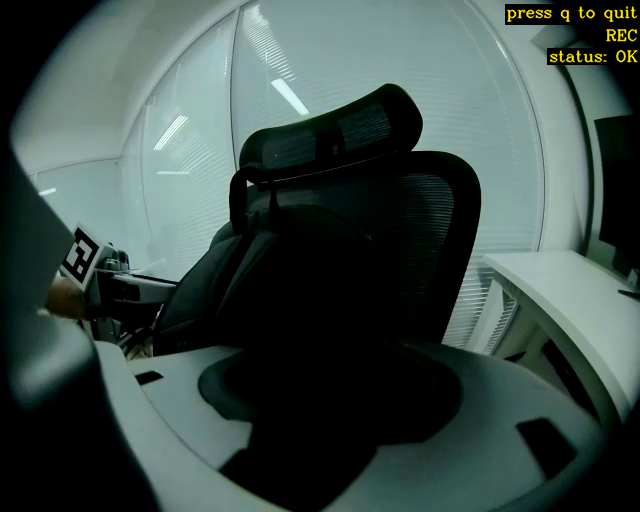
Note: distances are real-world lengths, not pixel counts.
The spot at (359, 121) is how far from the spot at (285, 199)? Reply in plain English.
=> Taking depth into account, the spot at (285, 199) and the spot at (359, 121) are 21.2 cm apart.
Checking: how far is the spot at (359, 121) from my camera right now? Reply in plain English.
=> The camera is separated from the spot at (359, 121) by 21.3 cm.
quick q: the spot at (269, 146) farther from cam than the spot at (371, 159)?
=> yes
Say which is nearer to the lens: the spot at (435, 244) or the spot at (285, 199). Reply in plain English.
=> Looking at the spot at (435, 244) and the spot at (285, 199), the camera sits closer to the spot at (435, 244).
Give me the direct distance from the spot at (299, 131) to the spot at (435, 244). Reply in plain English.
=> The segment joining the spot at (299, 131) and the spot at (435, 244) has a length of 34.5 cm.
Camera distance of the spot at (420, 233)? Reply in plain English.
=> The scene depth at the spot at (420, 233) is 22.3 cm.
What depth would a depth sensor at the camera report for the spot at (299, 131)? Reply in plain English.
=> The distance between the lens and the spot at (299, 131) is 26.8 cm.
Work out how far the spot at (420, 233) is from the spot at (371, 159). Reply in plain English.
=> The segment joining the spot at (420, 233) and the spot at (371, 159) has a length of 14.9 cm.
